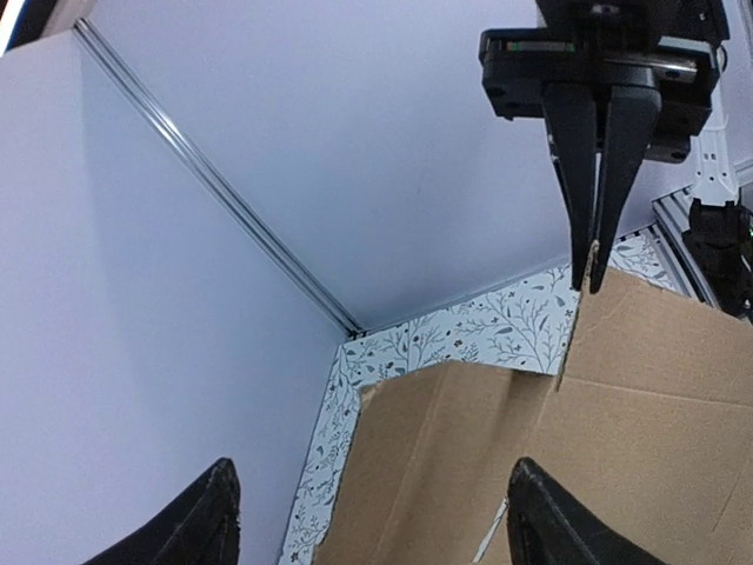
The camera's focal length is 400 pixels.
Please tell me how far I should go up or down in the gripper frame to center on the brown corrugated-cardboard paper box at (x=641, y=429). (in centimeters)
down: 7.0
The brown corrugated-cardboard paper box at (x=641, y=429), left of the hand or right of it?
right
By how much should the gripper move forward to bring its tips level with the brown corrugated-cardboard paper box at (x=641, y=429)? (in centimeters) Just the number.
6.9
